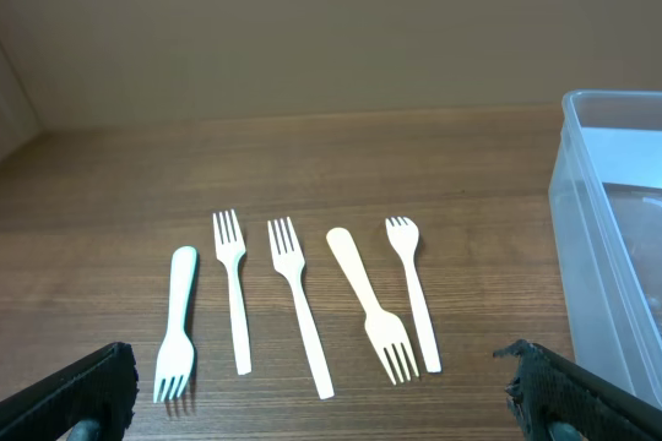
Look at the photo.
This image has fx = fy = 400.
**If a vertical line swept across the image from left to right, which would it hit last: the white fork located at (231, 245) or the pale handle located at (340, 238)?**
the pale handle

**If the gripper was sweeping rightward in the camera view to line up with the white fork located at (231, 245) and stopped now, which describes its error, overshot or stopped short?**
overshot

